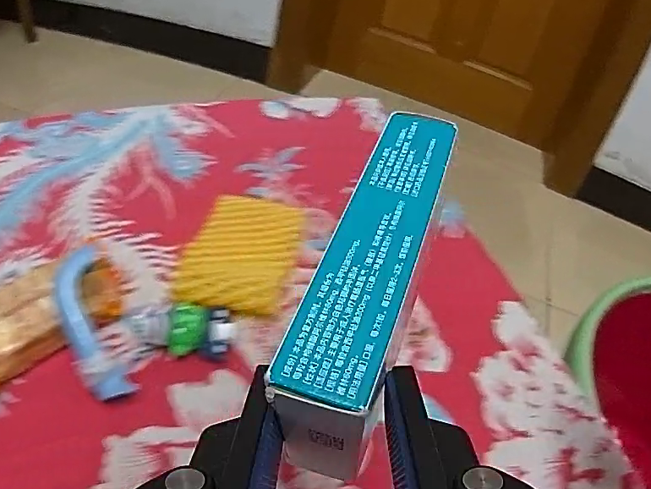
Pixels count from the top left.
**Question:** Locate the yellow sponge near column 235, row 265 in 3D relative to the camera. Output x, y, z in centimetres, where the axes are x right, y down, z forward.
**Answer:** (-5.6, 1.0, 27.7)

